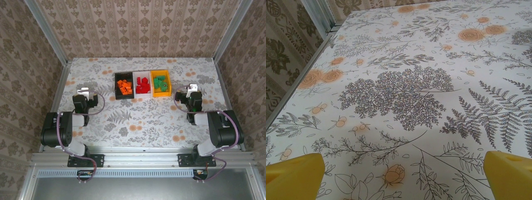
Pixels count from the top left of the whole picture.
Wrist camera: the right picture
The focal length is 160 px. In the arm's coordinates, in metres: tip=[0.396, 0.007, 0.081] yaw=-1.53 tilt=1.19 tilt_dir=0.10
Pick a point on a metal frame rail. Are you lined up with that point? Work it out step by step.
Metal frame rail: pixel (316, 12)
Going straight down, the gripper lands at: (414, 188)
Gap right in the image ≈ -0.216 m
Gap up in the image ≈ 0.391 m
Image right, in the arm's axes = (cos(yaw), sin(yaw)) = (cos(-1.53), sin(-1.53)) = (0.041, -0.999)
Image up, in the arm's axes = (-sin(yaw), cos(yaw)) = (0.999, 0.041)
Move = gap right × image right + gap up × image up = -0.216 × (0.041, -0.999) + 0.391 × (0.999, 0.041) = (0.382, 0.232) m
Goal = tip + move = (0.396, 0.007) + (0.382, 0.232) = (0.778, 0.239) m
Length of the move = √(0.382² + 0.232²) = 0.447 m
Lined up (within 0.02 m)? 0.447 ≥ 0.02, so no
